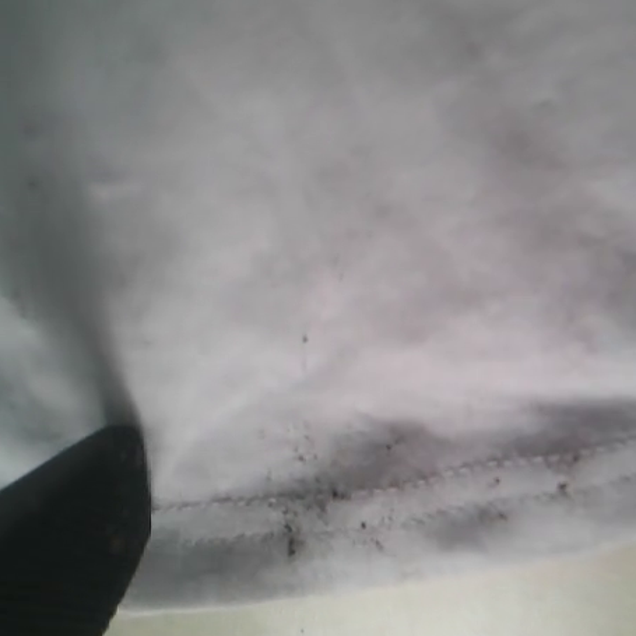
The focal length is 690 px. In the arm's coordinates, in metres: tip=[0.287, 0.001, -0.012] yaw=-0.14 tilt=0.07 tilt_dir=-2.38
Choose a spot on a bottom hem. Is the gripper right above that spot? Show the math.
Bottom hem: pixel (421, 488)
Going straight down, the gripper lands at: (415, 469)
Error right in the picture ≈ 0.001 m
Error up in the picture ≈ -0.004 m
Picture right, in the arm's axes = (cos(yaw), sin(yaw)) = (cos(-0.14), sin(-0.14)) = (0.990, -0.140)
Picture up, in the arm's axes = (-sin(yaw), cos(yaw)) = (0.140, 0.990)
Move = error right * picture right + error up * picture up = 0.001 * (0.990, -0.140) + (-0.004) * (0.140, 0.990) = (0.000, -0.004) m
Target = tip + move = (0.287, 0.001) + (0.000, -0.004) = (0.287, -0.003) m
Distance to move = sqrt(0.000^2 + (-0.004)^2) = 0.004 m
Lined up (within 0.02 m)? 0.004 < 0.02, so yes
